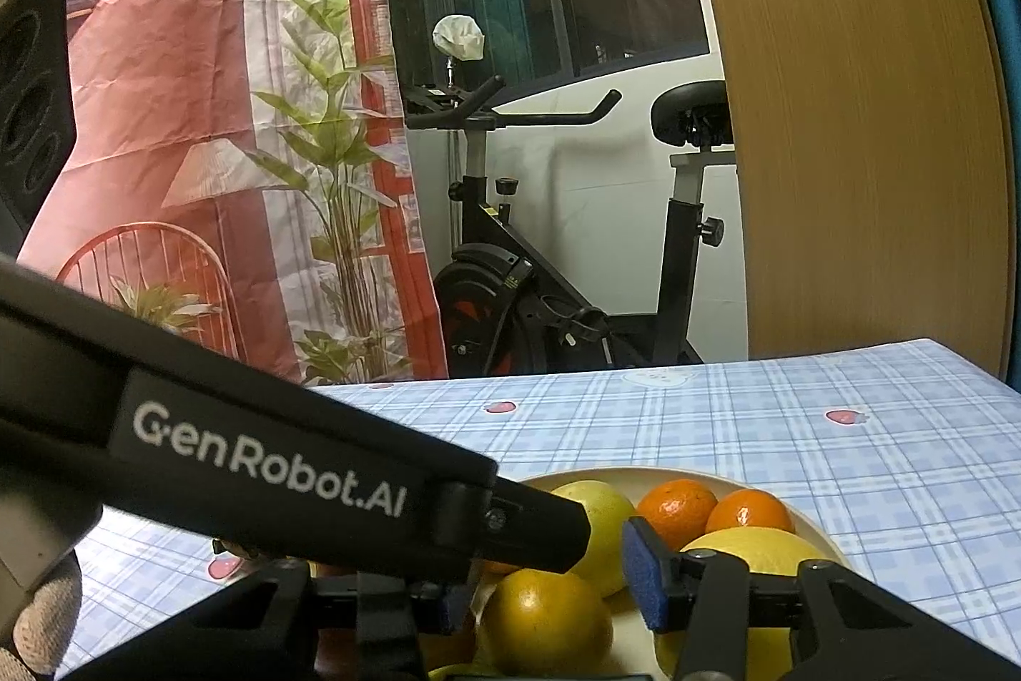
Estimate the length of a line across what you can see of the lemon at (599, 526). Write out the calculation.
True size ≈ 4.5 cm
Endpoints: (589, 480), (615, 592)
Apparent size = √((615 - 589)² + (592 - 480)²) = 115 px
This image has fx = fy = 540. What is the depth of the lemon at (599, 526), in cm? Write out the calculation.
Distance from the camera = focal length · true size / apparent size = 540 · 4.5 / 115 = 21.1 cm
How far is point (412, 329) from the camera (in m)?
1.29
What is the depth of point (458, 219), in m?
1.65
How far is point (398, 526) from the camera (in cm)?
6.1
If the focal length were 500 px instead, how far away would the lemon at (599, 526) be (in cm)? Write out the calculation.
Distance from the camera = focal length · true size / apparent size = 500 · 4.5 / 115 = 19.6 cm
